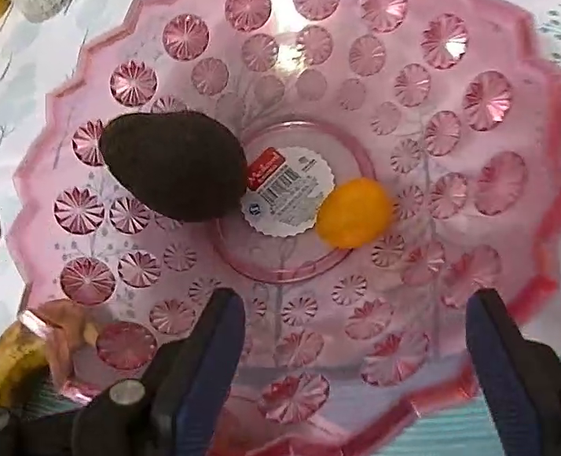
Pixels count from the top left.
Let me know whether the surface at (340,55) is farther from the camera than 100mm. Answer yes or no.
Yes.
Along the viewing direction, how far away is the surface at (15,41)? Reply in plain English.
430mm from the camera.
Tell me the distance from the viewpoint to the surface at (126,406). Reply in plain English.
The depth is 76mm.
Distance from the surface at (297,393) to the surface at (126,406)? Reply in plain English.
Around 114mm.
